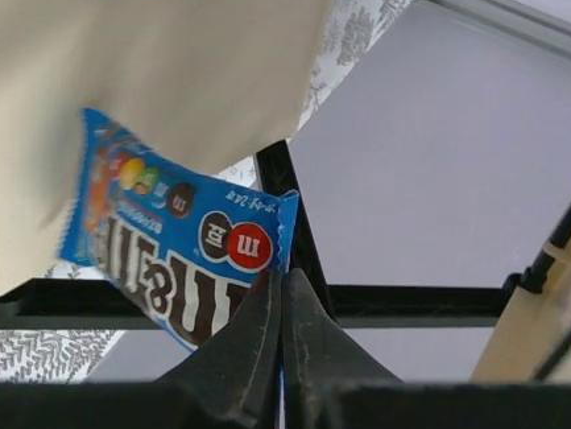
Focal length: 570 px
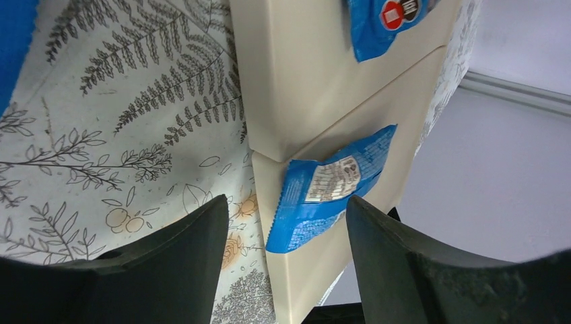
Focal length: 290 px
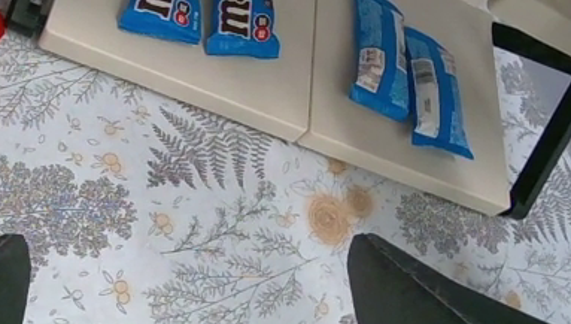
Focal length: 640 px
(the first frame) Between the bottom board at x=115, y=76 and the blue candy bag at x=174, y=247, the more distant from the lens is the bottom board.
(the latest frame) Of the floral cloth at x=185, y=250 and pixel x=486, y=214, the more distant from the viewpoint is pixel x=486, y=214.
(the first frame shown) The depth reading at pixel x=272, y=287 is 0.119 m.
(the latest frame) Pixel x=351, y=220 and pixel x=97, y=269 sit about 0.234 m from each other.
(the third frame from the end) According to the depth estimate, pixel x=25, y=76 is 0.198 m from the camera.
